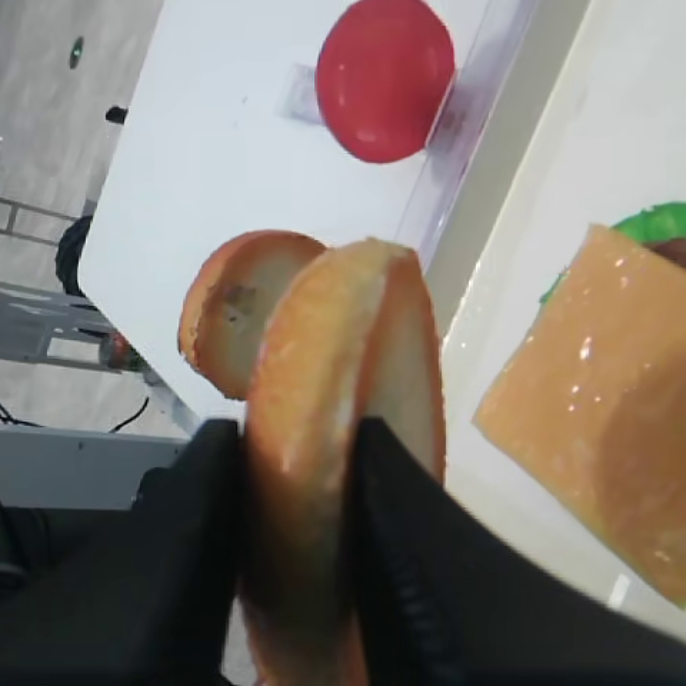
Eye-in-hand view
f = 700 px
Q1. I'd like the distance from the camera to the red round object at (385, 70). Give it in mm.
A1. 335 millimetres

